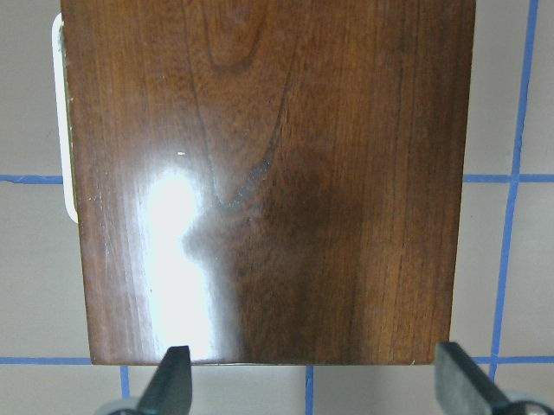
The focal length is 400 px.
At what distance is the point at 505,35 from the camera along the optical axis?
1.486ft

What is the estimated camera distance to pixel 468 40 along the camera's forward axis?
0.822 feet

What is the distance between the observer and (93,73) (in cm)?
25.3

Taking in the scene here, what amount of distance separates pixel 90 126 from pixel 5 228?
0.323 meters

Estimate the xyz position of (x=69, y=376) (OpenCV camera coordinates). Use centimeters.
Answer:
(-27.4, 21.9, 52.3)

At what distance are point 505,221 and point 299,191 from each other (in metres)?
0.348

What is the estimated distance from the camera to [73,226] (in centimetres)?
48.8

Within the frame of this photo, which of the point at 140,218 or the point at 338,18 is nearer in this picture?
the point at 338,18

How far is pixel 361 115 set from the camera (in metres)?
0.258

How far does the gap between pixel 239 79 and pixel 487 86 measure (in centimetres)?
34.3

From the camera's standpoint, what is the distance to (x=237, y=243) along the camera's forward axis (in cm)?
27.3

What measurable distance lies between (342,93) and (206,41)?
0.091m

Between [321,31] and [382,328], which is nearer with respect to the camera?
[321,31]

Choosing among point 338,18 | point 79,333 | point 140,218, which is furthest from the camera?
point 79,333

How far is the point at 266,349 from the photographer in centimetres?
28.7

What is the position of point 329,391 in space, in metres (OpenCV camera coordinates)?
(0.066, 0.239, 0.526)

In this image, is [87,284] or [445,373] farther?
[87,284]

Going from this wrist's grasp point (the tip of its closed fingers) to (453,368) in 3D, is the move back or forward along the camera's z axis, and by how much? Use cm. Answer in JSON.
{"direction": "back", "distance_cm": 3.1}

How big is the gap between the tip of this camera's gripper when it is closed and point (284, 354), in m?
0.136

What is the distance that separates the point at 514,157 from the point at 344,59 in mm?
331

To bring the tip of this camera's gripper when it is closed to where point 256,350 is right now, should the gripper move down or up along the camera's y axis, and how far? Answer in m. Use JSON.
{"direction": "down", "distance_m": 0.044}

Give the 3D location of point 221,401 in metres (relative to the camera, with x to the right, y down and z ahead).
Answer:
(-0.076, 0.253, 0.526)

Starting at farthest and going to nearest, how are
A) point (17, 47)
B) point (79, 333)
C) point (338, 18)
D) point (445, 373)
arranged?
1. point (79, 333)
2. point (17, 47)
3. point (338, 18)
4. point (445, 373)

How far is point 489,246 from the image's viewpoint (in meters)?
0.497

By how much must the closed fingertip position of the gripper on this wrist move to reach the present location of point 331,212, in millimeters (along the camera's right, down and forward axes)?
(23, -55, 109)

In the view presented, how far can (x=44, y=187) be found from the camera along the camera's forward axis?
480 mm

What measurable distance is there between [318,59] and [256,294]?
0.161m
